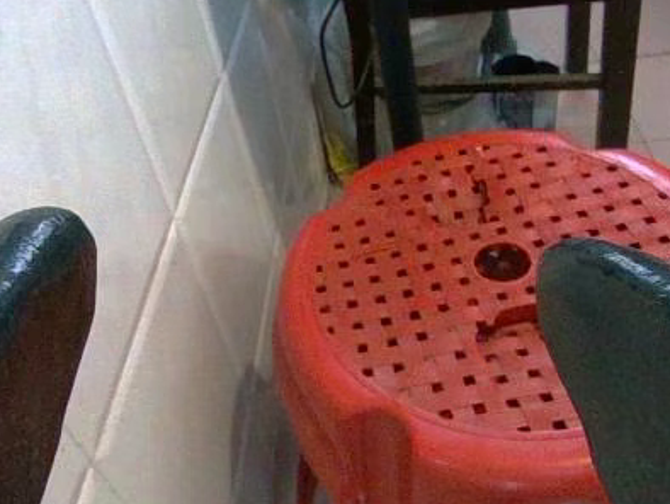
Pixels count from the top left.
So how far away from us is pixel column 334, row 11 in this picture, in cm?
About 90.8cm
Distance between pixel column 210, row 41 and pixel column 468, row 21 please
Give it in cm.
About 48.0cm
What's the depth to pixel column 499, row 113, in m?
About 1.083m
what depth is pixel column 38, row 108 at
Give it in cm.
About 30.7cm
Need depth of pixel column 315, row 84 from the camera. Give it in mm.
About 1035mm
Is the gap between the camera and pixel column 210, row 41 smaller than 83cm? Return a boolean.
True
